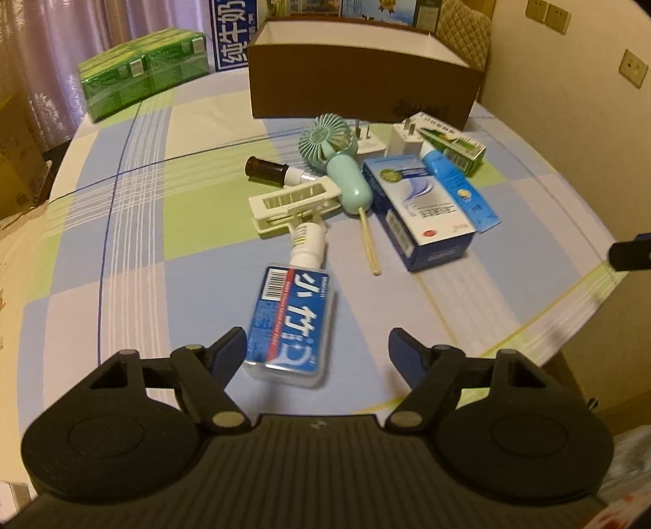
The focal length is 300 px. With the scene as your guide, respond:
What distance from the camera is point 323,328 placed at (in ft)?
0.668

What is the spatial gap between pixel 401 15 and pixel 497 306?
2.029 feet

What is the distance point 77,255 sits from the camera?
25.8cm

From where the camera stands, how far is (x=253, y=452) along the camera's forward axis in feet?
0.164

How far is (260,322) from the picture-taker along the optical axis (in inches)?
7.85

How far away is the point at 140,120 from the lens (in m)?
0.417

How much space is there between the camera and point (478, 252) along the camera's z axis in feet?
0.934

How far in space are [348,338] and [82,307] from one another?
24.9 centimetres

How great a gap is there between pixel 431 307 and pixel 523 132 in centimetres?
100.5

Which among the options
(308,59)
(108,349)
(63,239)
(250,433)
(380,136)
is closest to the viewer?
(250,433)

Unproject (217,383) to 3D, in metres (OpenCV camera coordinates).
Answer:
(-0.028, 0.034, 0.075)

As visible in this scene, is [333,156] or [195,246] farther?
[333,156]

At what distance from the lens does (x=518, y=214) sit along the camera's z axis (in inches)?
12.75

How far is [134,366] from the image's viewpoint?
0.247 ft

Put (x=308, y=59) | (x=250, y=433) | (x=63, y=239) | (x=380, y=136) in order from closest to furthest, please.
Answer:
(x=250, y=433) → (x=63, y=239) → (x=308, y=59) → (x=380, y=136)

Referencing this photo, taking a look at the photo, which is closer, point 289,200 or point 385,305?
point 385,305

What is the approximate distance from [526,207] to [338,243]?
27.1cm

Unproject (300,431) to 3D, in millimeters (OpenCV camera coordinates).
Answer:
(-4, 36, 57)

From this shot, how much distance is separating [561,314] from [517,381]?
0.258m

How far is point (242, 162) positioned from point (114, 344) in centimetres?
25.2

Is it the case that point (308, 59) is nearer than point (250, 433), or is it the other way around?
point (250, 433)

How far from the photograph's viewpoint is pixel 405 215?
0.831ft

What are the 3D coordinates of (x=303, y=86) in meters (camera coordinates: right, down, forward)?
(-0.021, -0.239, 0.373)
